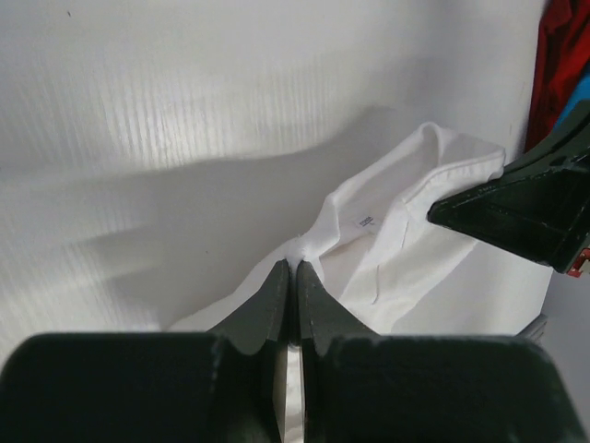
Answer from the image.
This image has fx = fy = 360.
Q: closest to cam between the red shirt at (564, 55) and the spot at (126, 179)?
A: The spot at (126, 179)
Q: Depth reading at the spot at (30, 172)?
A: ~164 mm
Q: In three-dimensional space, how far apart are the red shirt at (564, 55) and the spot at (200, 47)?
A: ~403 mm
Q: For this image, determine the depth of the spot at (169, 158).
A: ~196 mm
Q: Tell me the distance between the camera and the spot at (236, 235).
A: ~233 mm
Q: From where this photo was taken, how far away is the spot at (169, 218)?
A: ~205 mm
